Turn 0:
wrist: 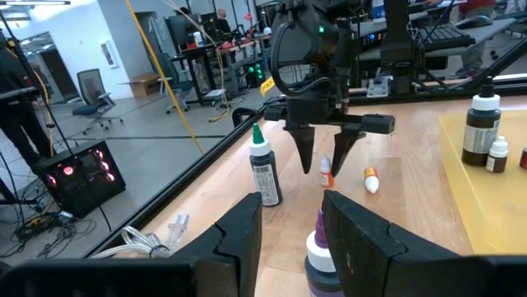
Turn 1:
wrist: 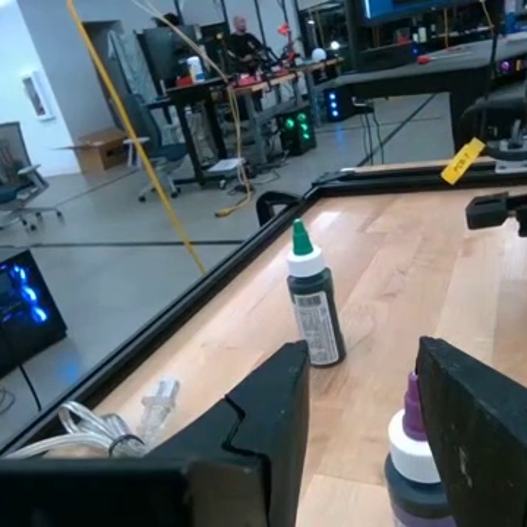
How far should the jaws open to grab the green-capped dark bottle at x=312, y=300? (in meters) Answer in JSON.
{"value_m": 0.03}
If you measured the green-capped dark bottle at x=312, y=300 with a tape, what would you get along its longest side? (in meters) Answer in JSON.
{"value_m": 0.12}
